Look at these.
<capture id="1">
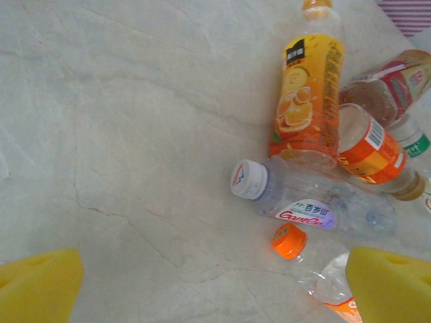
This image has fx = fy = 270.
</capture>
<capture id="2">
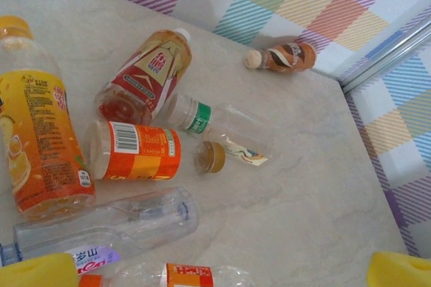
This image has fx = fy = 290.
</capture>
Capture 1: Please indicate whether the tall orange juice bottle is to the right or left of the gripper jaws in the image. Right
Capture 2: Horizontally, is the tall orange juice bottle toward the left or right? Left
